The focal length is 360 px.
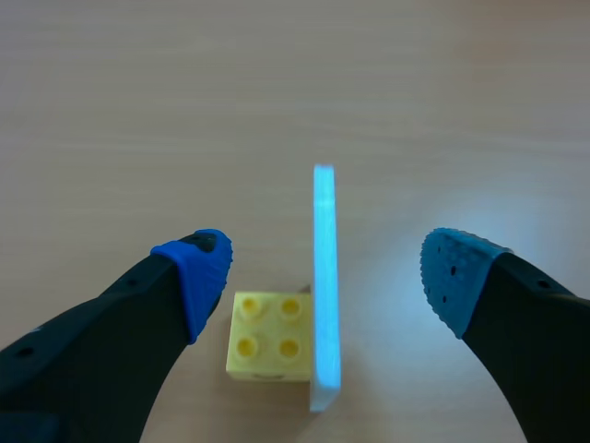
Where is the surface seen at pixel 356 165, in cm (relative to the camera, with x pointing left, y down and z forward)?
(-3.5, -3.8, 21.9)

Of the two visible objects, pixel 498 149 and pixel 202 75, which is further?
pixel 202 75

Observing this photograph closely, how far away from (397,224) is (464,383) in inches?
3.26

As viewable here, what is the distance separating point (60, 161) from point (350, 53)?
21.6 centimetres

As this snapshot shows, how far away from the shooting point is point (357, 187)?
8.27 inches

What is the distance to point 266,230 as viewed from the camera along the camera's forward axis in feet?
0.64

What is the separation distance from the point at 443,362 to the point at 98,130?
239 mm

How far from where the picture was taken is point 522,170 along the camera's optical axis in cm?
22.0

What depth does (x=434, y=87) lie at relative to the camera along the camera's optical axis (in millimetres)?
260

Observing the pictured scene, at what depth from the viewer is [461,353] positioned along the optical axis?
0.16 m

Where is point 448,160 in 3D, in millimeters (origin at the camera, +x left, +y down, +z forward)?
(-93, -42, 223)

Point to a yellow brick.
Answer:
(266, 350)

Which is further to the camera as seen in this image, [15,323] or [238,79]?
[238,79]

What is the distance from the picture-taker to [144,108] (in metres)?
0.24

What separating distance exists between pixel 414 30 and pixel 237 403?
1.001 ft

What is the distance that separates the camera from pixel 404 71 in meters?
0.27

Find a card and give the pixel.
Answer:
(324, 277)

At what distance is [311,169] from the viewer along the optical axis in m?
0.22

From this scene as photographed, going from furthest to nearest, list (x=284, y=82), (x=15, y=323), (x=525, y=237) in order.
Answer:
(x=284, y=82)
(x=525, y=237)
(x=15, y=323)
